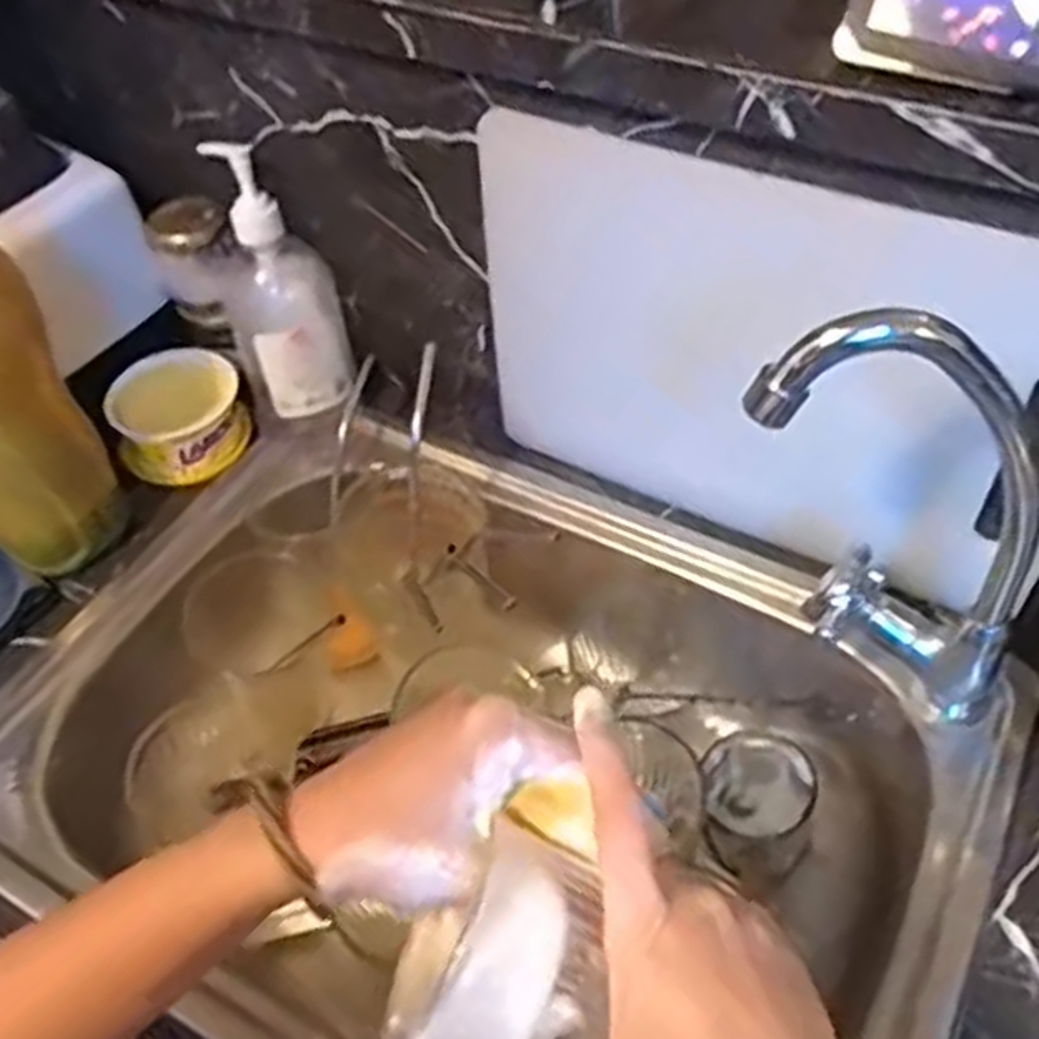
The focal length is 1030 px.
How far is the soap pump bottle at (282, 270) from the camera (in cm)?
67.8
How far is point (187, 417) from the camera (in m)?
0.683
